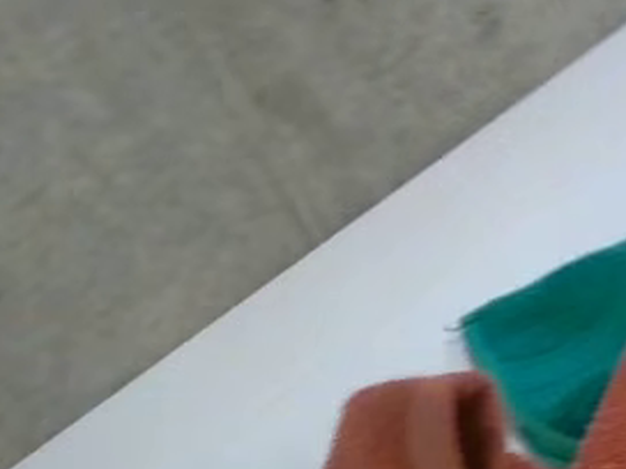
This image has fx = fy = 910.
Comparing pixel (316, 33) and pixel (293, 339), the smaller distance from the camera belongs to pixel (293, 339).
The photo places pixel (590, 290) at a depth of 15 inches.
Between pixel (309, 254) and pixel (489, 346), the more distant from the lens is pixel (309, 254).
From the viewpoint of this photo, pixel (562, 359) is 14 inches away.
In camera coordinates, pixel (553, 309) has a depth of 16 inches.
